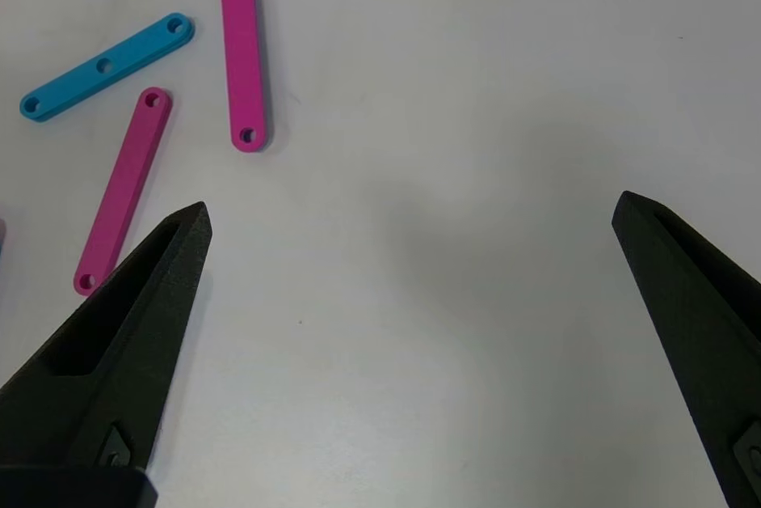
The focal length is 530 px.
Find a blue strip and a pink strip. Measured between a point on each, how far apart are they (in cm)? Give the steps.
Blue strip: at (169, 33), depth ≈ 31.8 cm
Pink strip: at (100, 254), depth ≈ 30.1 cm
Gap in the image plane ≈ 13.7 cm
Depth gap = 31.8 − 30.1 = 1.7 cm
Straight-line distance = √(gap in the image plane² + depth gap²) = √(13.7² + 1.7²) = 13.8 cm
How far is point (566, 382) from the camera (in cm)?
26.7
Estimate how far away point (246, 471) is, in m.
0.276
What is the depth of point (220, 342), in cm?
29.0
